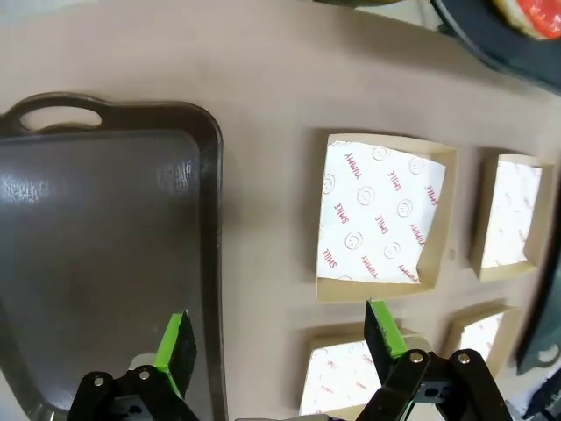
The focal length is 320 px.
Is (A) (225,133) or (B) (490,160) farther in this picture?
(B) (490,160)

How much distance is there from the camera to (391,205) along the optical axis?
11.61 inches

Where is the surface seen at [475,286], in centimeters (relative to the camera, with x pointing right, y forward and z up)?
(24.9, 34.3, -9.1)

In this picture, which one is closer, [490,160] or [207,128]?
[207,128]

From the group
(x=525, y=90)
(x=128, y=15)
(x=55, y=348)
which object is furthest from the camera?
(x=525, y=90)

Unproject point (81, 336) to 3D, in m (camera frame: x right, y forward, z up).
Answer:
(-0.208, 0.270, -0.127)

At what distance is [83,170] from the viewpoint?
0.774 feet

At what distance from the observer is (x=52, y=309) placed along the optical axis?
258 mm

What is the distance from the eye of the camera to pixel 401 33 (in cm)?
25.7

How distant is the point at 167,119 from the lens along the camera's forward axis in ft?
0.755

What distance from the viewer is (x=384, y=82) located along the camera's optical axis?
0.265 metres

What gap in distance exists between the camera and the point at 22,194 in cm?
22.8

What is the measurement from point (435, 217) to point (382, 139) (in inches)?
4.07

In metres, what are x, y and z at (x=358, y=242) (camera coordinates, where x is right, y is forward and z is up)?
(0.076, 0.298, -0.027)

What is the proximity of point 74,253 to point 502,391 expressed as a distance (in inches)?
28.33

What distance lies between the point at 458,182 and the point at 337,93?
0.542 ft

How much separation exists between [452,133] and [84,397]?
353mm

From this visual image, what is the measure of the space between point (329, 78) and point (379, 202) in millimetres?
124

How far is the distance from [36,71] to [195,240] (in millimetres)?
222

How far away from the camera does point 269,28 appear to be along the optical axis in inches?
9.37

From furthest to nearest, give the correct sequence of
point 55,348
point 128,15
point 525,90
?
point 525,90
point 55,348
point 128,15

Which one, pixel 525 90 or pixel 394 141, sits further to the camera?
pixel 525 90

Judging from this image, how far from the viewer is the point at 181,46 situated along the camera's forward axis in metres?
0.229
